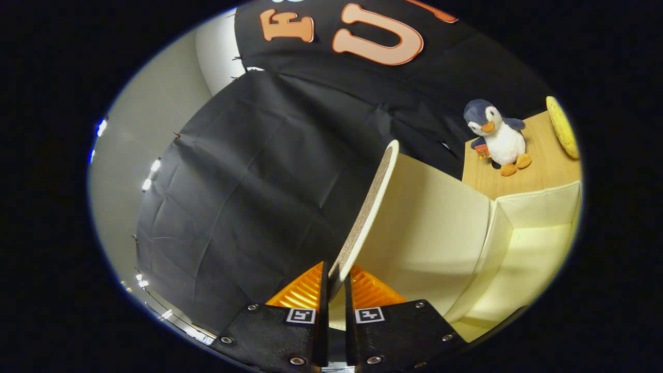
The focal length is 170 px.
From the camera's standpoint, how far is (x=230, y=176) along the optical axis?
2.097 feet

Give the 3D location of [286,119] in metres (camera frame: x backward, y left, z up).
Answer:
(-0.737, 0.247, 0.413)

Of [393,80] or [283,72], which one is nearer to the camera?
[393,80]

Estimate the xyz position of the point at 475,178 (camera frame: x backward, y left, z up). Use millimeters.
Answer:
(-397, -430, 53)

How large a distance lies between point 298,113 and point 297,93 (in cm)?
16.4

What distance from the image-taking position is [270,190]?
65.5 cm

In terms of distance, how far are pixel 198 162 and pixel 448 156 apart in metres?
1.267

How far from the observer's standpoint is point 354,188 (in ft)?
2.314

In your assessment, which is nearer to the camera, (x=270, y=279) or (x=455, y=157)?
(x=270, y=279)

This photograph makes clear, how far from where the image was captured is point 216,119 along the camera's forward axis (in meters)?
0.685

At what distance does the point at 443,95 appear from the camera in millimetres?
459

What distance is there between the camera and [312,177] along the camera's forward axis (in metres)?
0.689

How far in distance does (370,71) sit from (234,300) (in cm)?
130.4

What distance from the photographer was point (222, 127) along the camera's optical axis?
68.2 centimetres

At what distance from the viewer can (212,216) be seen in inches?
23.13

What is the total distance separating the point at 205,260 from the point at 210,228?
0.592ft

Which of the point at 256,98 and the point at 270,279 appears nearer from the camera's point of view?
the point at 270,279
